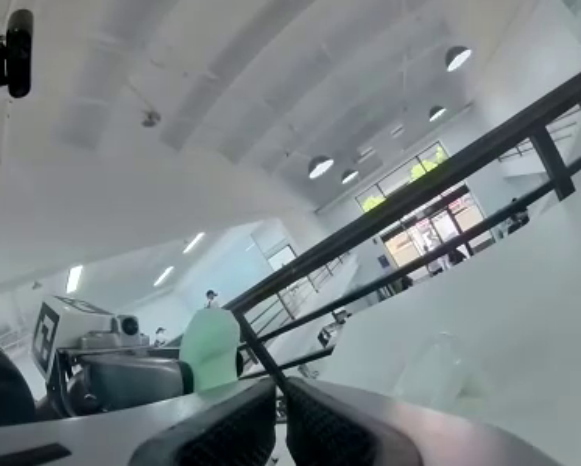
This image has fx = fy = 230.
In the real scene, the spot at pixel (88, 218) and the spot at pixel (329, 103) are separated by 5.11 meters, point to point.
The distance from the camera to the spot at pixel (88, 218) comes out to 2.26 meters.
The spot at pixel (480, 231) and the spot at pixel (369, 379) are 0.63 meters apart.
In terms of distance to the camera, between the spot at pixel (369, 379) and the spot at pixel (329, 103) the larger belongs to the spot at pixel (329, 103).
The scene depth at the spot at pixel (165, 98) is 3.03 meters.
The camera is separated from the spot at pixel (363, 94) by 5.27 meters.
